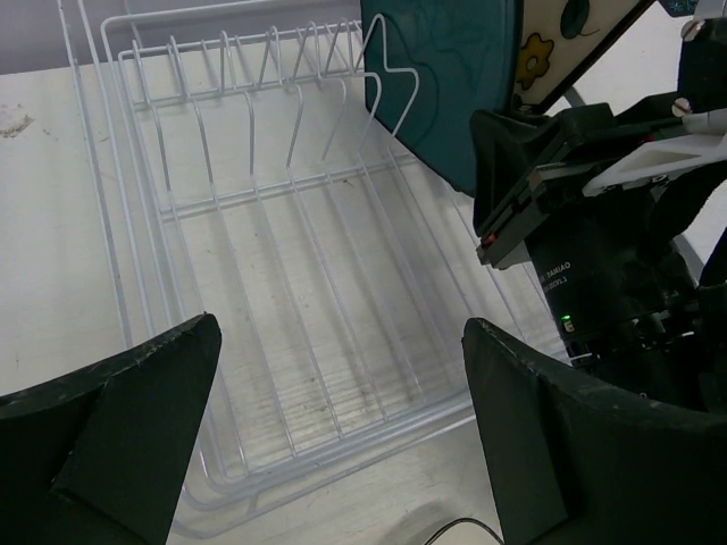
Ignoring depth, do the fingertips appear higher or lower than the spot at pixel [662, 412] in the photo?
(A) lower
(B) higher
(B)
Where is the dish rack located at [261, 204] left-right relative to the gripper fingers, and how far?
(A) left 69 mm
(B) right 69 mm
(A)
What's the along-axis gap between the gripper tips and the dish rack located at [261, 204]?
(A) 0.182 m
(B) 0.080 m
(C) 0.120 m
(A)
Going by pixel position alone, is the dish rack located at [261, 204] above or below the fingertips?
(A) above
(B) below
(A)
